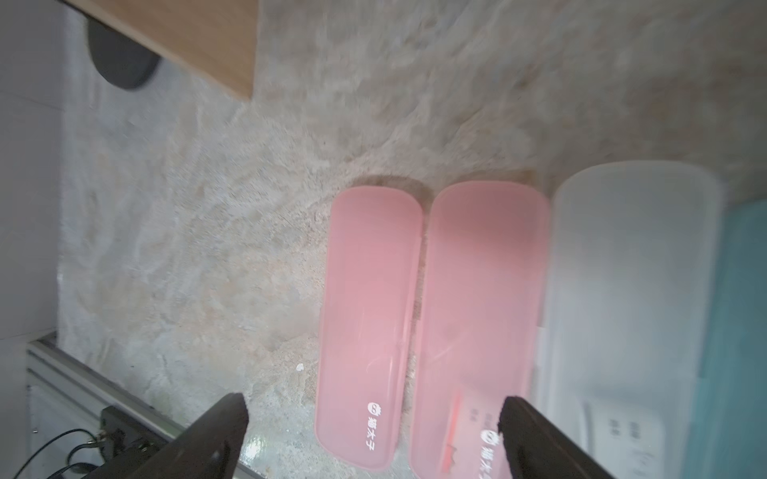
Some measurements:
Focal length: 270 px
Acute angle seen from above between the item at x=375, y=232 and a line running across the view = 84°
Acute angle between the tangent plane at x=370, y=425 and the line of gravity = 89°
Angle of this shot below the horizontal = 72°
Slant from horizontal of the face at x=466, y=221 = 17°
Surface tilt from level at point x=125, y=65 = 8°
